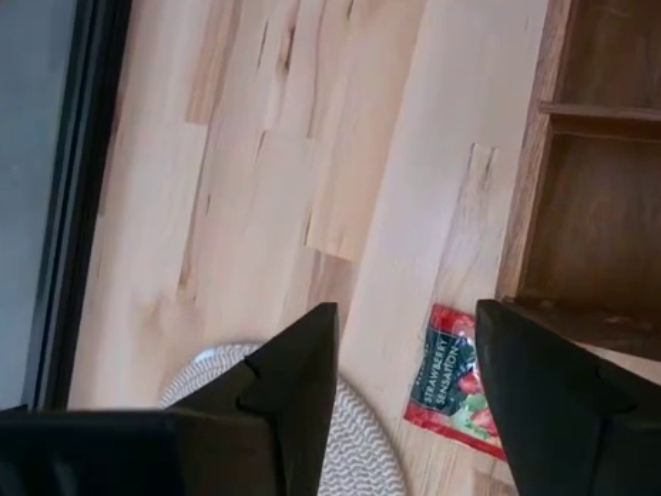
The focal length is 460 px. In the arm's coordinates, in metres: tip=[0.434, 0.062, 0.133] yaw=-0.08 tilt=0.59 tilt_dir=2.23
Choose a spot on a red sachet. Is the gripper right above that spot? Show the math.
Red sachet: pixel (457, 396)
Spot straight below the gripper: (497, 300)
Offset right in the picture ≈ -0.021 m
Offset up in the picture ≈ -0.049 m
Picture right, in the arm's axes = (cos(yaw), sin(yaw)) = (cos(-0.08), sin(-0.08)) = (0.997, -0.080)
Picture up, in the arm's axes = (-sin(yaw), cos(yaw)) = (0.080, 0.997)
Move = offset right * picture right + offset up * picture up = -0.021 * (0.997, -0.080) + (-0.049) * (0.080, 0.997) = (-0.025, -0.047) m
Target = tip + move = (0.434, 0.062) + (-0.025, -0.047) = (0.409, 0.015) m
Length of the move = sqrt((-0.025)^2 + (-0.047)^2) = 0.053 m
Lined up (within 0.02 m)? 0.053 >= 0.02, so no
